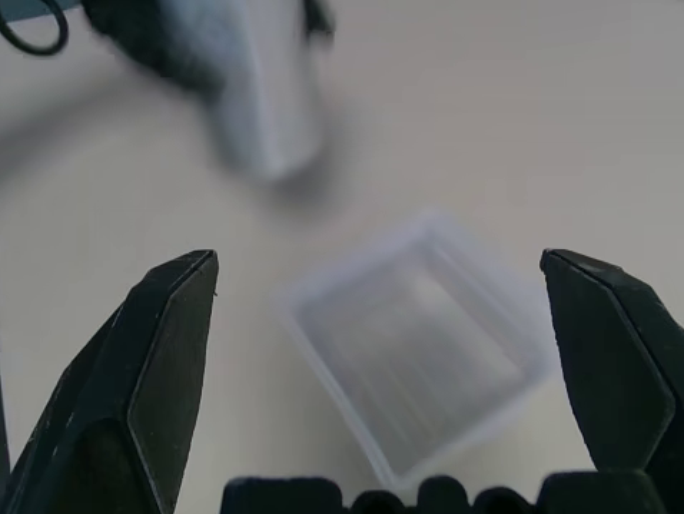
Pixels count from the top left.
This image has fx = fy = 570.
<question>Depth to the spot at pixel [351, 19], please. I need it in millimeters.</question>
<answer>586 millimeters</answer>
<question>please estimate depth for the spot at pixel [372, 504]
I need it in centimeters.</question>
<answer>6.5 centimeters</answer>
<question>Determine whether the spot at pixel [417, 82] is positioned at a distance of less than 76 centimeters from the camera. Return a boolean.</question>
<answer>True</answer>
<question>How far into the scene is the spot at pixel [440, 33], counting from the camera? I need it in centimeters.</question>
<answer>53.7 centimeters</answer>
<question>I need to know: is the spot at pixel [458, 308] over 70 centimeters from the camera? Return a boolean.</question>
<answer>False</answer>
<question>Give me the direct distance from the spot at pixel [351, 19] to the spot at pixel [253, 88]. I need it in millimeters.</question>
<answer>390 millimeters</answer>
